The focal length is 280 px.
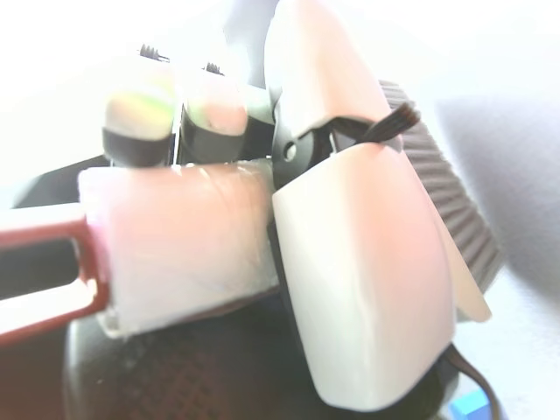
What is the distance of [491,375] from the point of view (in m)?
0.225
